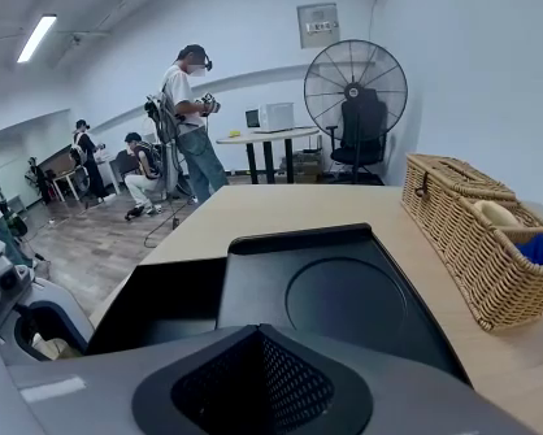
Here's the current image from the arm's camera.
Tell me the distance from the viewpoint to the point at <326, 113>. (Unit: m) A rough figure will do. Digits only.
1.5
The box near <352, 283> from the point at <182, 105>, distance? (Unit: m) A rough figure will do. Digits only.
1.5
Tell me how far it is between the point at <240, 149> and the point at <372, 233>. (Unit: m) A rough figure will do. Digits only.
2.9
Could you estimate how much farther the point at <253, 85> is from the camera than the point at <322, 62>? (Unit: m) A rough figure will do. Digits only.
1.0
depth of the point at <182, 105>
(Unit: m) A rough figure will do. Digits only.
1.2
Give an estimate of the distance between the point at <326, 113> and the point at <253, 85>. (Unit: m) A rough figure will do. Digits only.
1.3
In this picture, how far from the camera is the point at <240, 149>? (Unit: m) A rough figure will do. Digits only.
2.9
Judging from the image, how far is the point at <148, 342> from the point at <322, 62>? (Unit: m) A rough figure will do. Digits only.
1.8
